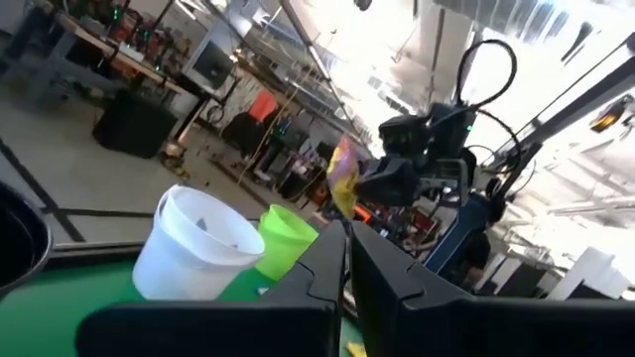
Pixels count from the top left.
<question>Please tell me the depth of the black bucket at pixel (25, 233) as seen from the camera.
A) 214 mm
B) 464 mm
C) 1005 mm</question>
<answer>A</answer>
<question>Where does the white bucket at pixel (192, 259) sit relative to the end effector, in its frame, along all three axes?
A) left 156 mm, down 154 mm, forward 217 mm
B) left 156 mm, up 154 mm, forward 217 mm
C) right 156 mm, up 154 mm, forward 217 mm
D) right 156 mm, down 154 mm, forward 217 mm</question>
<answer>A</answer>
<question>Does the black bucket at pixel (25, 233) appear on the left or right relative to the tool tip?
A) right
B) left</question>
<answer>B</answer>
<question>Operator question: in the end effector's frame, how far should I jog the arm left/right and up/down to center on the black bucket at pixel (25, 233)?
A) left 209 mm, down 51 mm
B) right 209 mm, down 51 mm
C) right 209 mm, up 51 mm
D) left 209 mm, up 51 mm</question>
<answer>A</answer>
